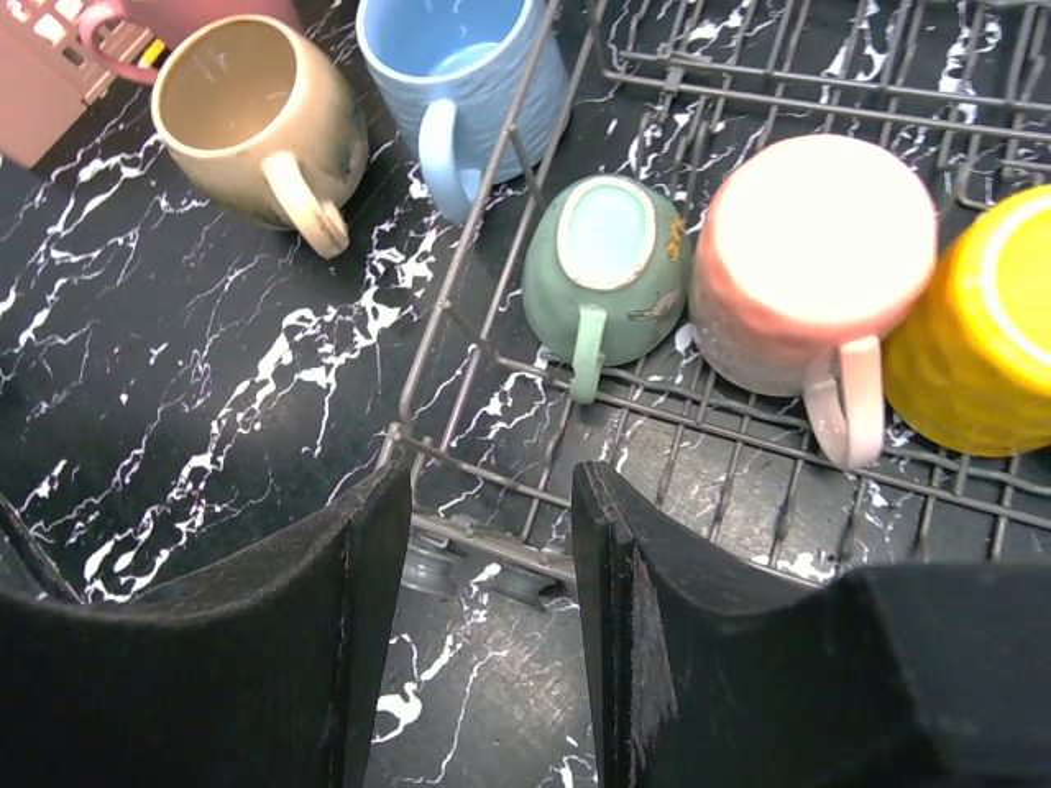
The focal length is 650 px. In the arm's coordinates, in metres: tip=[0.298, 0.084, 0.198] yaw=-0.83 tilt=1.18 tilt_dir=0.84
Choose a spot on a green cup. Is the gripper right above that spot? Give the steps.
Green cup: pixel (608, 258)
Where the gripper would land: (583, 535)
Offset right in the picture ≈ 0.023 m
Offset up in the picture ≈ 0.108 m
Picture right, in the arm's axes = (cos(yaw), sin(yaw)) = (cos(-0.83), sin(-0.83)) = (0.675, -0.738)
Picture up, in the arm's axes = (-sin(yaw), cos(yaw)) = (0.738, 0.675)
Move = offset right × picture right + offset up × picture up = 0.023 × (0.675, -0.738) + 0.108 × (0.738, 0.675) = (0.095, 0.056) m
New position = tip + move = (0.298, 0.084) + (0.095, 0.056) = (0.393, 0.140) m
Length of the move = √(0.095² + 0.056²) = 0.110 m
Lined up (within 0.02 m)? 0.110 ≥ 0.02, so no
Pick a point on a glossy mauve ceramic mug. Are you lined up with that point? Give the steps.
Glossy mauve ceramic mug: pixel (818, 237)
Where the gripper would land: (583, 535)
Offset right in the picture ≈ 0.099 m
Offset up in the picture ≈ 0.094 m
Picture right, in the arm's axes = (cos(yaw), sin(yaw)) = (cos(-0.83), sin(-0.83)) = (0.675, -0.738)
Picture up, in the arm's axes = (-sin(yaw), cos(yaw)) = (0.738, 0.675)
Move = offset right × picture right + offset up × picture up = 0.099 × (0.675, -0.738) + 0.094 × (0.738, 0.675) = (0.136, -0.010) m
New position = tip + move = (0.298, 0.084) + (0.136, -0.010) = (0.434, 0.074) m
Length of the move = √(0.136² + (-0.010)²) = 0.136 m
Lined up (within 0.02 m)? 0.136 ≥ 0.02, so no
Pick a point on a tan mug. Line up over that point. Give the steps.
Tan mug: pixel (224, 127)
Where the gripper would land: (583, 535)
Offset right in the picture ≈ -0.190 m
Offset up in the picture ≈ 0.225 m
Picture right, in the arm's axes = (cos(yaw), sin(yaw)) = (cos(-0.83), sin(-0.83)) = (0.675, -0.738)
Picture up, in the arm's axes = (-sin(yaw), cos(yaw)) = (0.738, 0.675)
Move = offset right × picture right + offset up × picture up = -0.190 × (0.675, -0.738) + 0.225 × (0.738, 0.675) = (0.038, 0.292) m
New position = tip + move = (0.298, 0.084) + (0.038, 0.292) = (0.336, 0.376) m
Length of the move = √(0.038² + 0.292²) = 0.294 m
Lined up before the move (within 0.02 m)? 0.294 ≥ 0.02, so no
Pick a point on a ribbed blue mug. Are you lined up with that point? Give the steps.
Ribbed blue mug: pixel (465, 81)
Where the gripper would land: (583, 535)
Offset right in the picture ≈ -0.039 m
Offset up in the picture ≈ 0.204 m
Picture right, in the arm's axes = (cos(yaw), sin(yaw)) = (cos(-0.83), sin(-0.83)) = (0.675, -0.738)
Picture up, in the arm's axes = (-sin(yaw), cos(yaw)) = (0.738, 0.675)
Move = offset right × picture right + offset up × picture up = -0.039 × (0.675, -0.738) + 0.204 × (0.738, 0.675) = (0.124, 0.166) m
New position = tip + move = (0.298, 0.084) + (0.124, 0.166) = (0.422, 0.250) m
Length of the move = √(0.124² + 0.166²) = 0.207 m
Lined up (within 0.02 m)? 0.207 ≥ 0.02, so no
